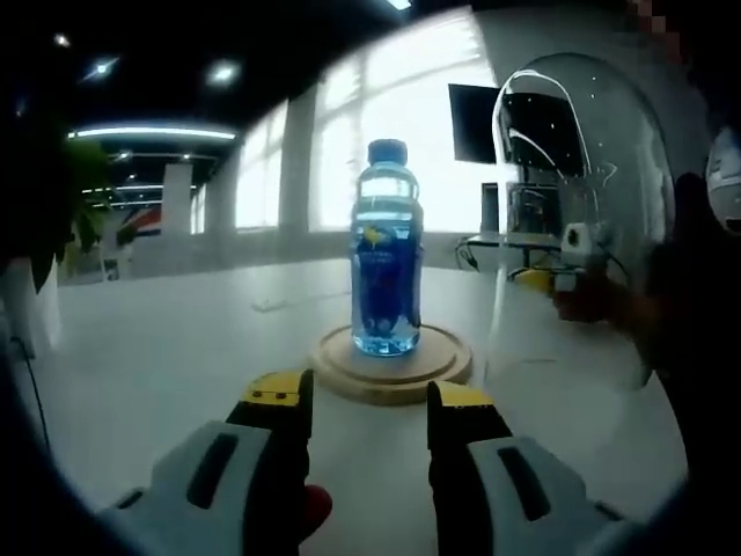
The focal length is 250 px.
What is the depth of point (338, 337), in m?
0.273
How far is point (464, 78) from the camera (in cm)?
113.3
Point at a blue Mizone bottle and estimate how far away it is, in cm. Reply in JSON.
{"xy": [387, 211], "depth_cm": 20.6}
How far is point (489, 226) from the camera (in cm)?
101.0
